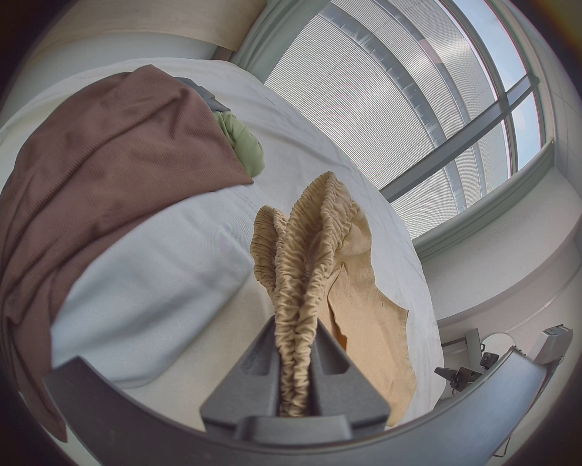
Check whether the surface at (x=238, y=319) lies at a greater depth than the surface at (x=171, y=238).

Yes.

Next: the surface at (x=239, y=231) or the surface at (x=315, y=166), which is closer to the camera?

The nearer one is the surface at (x=239, y=231).

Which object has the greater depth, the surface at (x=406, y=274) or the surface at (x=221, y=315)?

The surface at (x=406, y=274) is farther.

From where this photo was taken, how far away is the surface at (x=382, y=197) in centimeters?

It's 109.5 cm away.

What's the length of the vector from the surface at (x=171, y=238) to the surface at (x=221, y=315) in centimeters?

Approximately 8.3 cm.

